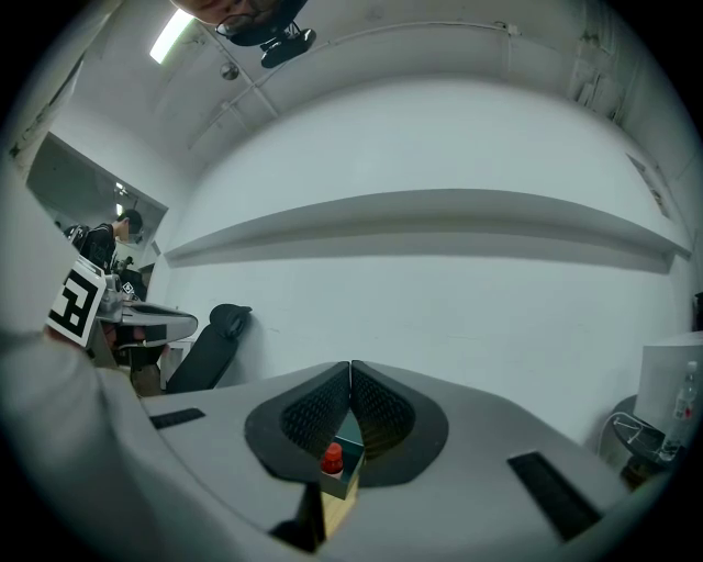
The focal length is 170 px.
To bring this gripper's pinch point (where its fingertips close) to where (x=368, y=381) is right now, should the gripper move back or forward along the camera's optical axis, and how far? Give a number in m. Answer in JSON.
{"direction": "back", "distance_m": 0.020}

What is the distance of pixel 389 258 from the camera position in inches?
23.63

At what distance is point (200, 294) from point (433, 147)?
65.93 inches

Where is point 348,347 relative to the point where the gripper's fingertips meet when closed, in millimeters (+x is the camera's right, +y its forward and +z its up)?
(-3, 452, -183)

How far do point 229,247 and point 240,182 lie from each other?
474mm

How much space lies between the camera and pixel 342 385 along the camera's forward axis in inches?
3.73

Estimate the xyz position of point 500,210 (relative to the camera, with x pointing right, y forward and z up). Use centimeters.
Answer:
(52.4, 44.3, 24.8)

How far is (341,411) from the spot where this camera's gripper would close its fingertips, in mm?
36

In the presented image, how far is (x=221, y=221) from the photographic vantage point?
2.837 feet

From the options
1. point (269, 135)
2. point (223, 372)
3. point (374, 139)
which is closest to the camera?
point (223, 372)

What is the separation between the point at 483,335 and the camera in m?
0.426

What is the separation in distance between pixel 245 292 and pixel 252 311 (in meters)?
0.129

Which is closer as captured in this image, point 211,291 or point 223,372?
point 223,372

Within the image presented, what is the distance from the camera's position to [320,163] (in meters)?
0.671

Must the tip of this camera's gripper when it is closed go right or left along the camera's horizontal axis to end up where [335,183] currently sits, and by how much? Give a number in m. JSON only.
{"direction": "left", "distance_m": 0.055}

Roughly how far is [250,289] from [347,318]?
1.882 ft

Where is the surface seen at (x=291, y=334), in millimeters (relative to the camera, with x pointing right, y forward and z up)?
(-249, 649, -224)

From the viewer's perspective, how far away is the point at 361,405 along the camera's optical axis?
3.57 inches

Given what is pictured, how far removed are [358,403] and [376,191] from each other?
22.23 inches

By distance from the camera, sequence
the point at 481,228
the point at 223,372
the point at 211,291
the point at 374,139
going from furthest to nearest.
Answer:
the point at 211,291, the point at 374,139, the point at 481,228, the point at 223,372

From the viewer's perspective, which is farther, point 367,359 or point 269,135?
point 269,135

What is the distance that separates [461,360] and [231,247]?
54.94 inches

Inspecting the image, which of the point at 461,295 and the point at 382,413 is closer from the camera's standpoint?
the point at 382,413

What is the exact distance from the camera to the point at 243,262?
2.930 feet

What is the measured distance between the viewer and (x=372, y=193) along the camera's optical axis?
1.674 ft

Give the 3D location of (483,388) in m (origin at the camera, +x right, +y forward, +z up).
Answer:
(0.410, 0.379, -0.335)

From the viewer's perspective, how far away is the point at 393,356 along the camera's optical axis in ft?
1.648
